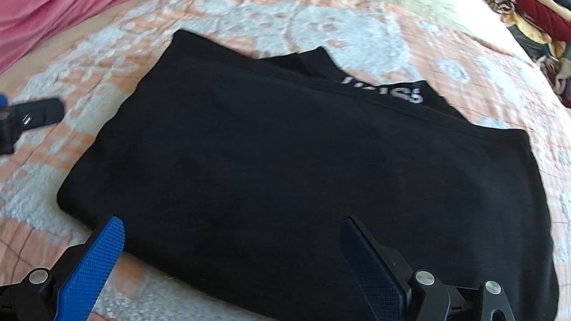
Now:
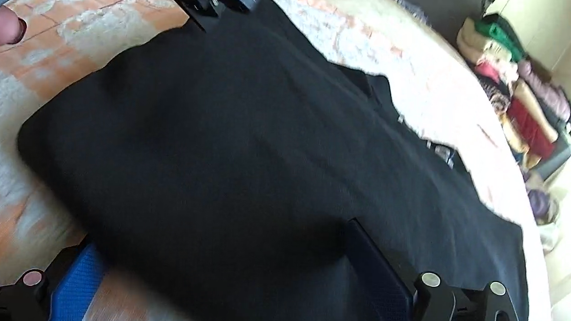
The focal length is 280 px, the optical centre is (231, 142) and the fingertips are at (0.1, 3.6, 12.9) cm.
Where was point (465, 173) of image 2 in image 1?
[438, 101]
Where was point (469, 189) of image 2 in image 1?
[444, 116]
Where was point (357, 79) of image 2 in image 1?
[295, 64]
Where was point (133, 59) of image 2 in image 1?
[107, 133]
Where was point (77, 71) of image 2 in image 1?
[83, 145]
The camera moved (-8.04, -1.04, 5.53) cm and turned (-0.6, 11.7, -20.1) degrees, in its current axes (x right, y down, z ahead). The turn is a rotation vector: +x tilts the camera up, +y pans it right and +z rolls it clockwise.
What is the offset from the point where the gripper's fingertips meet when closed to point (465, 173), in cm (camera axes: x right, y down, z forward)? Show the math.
In image 1: (438, 101)
Lens distortion: too large to triangulate
Estimated depth ≈ 21.9 cm
Right of the camera ≈ 25.0 cm
Down from the camera ≈ 3.3 cm
Offset = (right, down, depth) − fingertips = (25.0, 3.3, 21.9) − (0.1, 3.6, 12.9) = (24.9, -0.3, 9.0) cm
Between the fingers? no
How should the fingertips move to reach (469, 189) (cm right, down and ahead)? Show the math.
In image 1: (444, 116)
Lens distortion: too large to triangulate
Estimated depth ≈ 19.8 cm
Right of the camera ≈ 23.4 cm
Down from the camera ≈ 4.6 cm
Offset = (right, down, depth) − fingertips = (23.4, 4.6, 19.8) − (0.1, 3.6, 12.9) = (23.3, 1.0, 6.9) cm
Between the fingers? no
